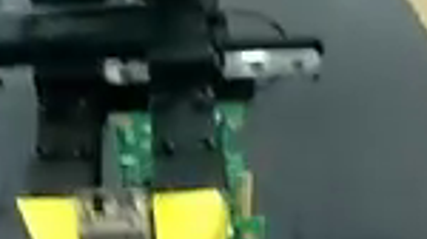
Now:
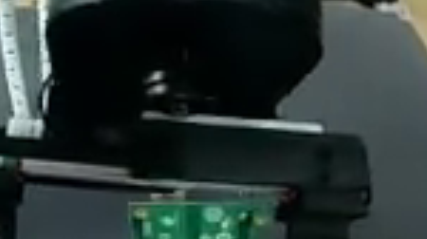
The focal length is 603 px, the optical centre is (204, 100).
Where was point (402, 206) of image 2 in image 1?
[375, 132]
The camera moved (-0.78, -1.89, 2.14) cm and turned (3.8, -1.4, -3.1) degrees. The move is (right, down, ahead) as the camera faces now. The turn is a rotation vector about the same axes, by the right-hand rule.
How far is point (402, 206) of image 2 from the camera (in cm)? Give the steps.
Match in image 1: (375, 132)
Lens distortion: too large to triangulate
Depth by eye ≈ 47.4 cm
